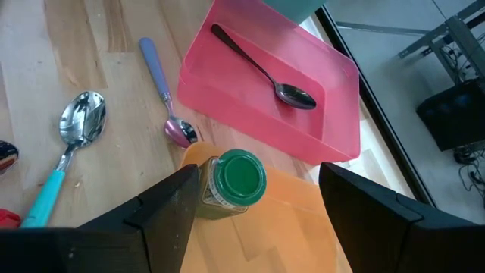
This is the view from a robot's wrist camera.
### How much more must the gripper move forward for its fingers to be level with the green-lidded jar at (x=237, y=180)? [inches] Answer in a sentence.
The fingertips would come level with the green-lidded jar at (x=237, y=180) after a forward move of 2.6 in.

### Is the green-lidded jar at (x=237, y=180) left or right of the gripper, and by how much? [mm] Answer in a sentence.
Laterally, the green-lidded jar at (x=237, y=180) lies away from the gripper tips by 14 mm to the left.

